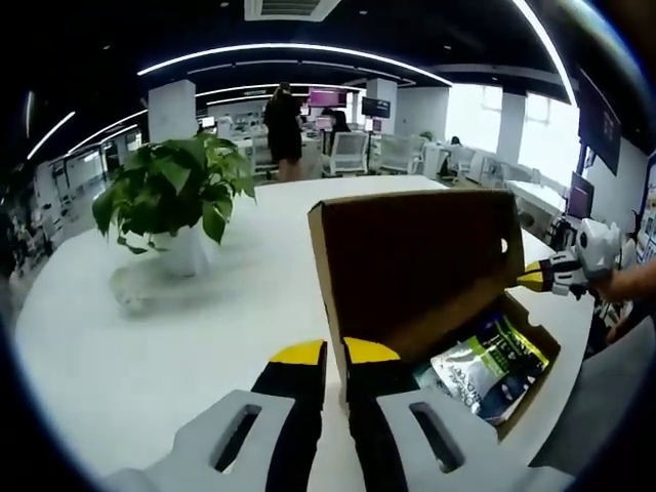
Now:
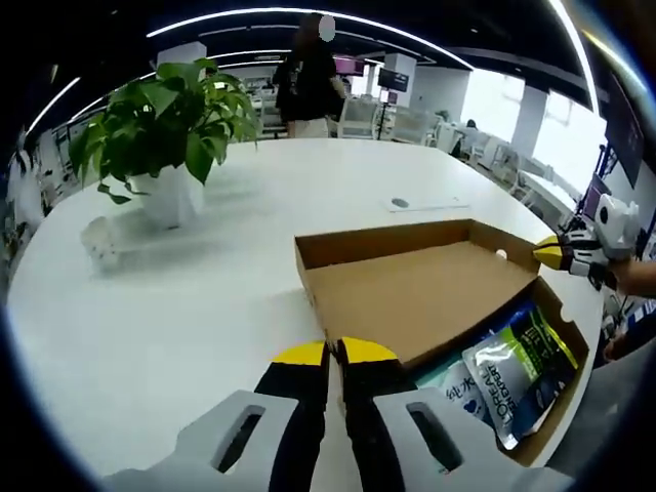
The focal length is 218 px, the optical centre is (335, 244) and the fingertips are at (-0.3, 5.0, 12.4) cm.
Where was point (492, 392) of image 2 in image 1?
[458, 388]
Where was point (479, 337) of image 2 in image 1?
[447, 346]
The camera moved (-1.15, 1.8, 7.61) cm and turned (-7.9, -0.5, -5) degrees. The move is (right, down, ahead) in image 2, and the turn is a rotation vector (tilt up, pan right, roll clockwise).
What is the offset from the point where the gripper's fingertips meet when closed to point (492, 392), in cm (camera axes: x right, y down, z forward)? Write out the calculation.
Match in image 1: (458, 388)
Lens distortion: too large to triangulate
Depth ~ 11.9 cm
Right of the camera ~ 13.8 cm
Down from the camera ~ 13.1 cm
From the fingertips = (right, down, depth) - fingertips = (13.8, 13.1, 11.9) - (-0.3, 5.0, 12.4) = (14.1, 8.1, -0.5) cm
If I closed now, would that point be between the fingertips? no
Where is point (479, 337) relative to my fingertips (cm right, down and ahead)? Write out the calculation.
Match in image 1: (447, 346)
Lens distortion: too large to triangulate
Depth ~ 17.2 cm
Right of the camera ~ 14.7 cm
Down from the camera ~ 9.6 cm
From the fingertips = (right, down, depth) - fingertips = (14.7, 9.6, 17.2) - (-0.3, 5.0, 12.4) = (15.0, 4.6, 4.8) cm
If I closed now, would that point be between the fingertips? no
